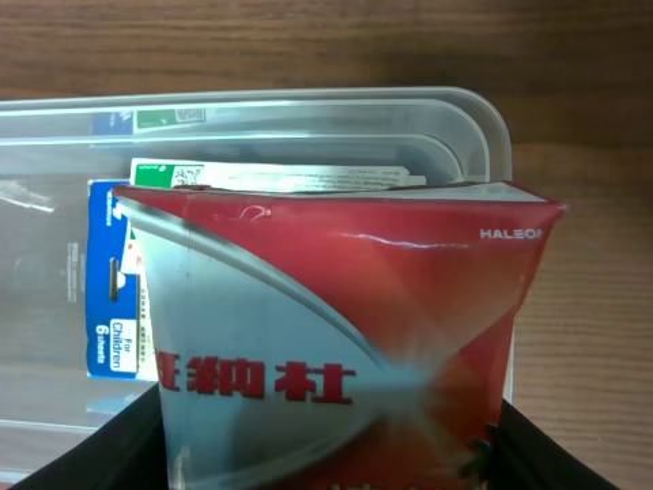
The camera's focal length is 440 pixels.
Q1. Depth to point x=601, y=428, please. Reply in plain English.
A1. Point x=601, y=428 sits 22 cm from the camera.

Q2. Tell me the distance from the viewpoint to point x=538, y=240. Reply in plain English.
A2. The distance from the camera to point x=538, y=240 comes out to 6 cm.

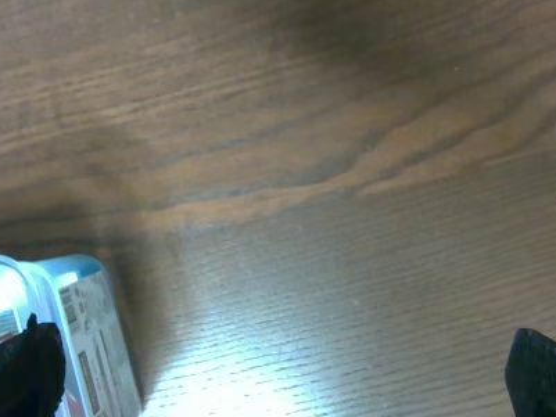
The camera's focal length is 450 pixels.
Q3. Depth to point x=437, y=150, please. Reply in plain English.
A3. Point x=437, y=150 sits 27 cm from the camera.

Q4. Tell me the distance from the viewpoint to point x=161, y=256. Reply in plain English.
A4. The distance from the camera to point x=161, y=256 comes out to 28 cm.

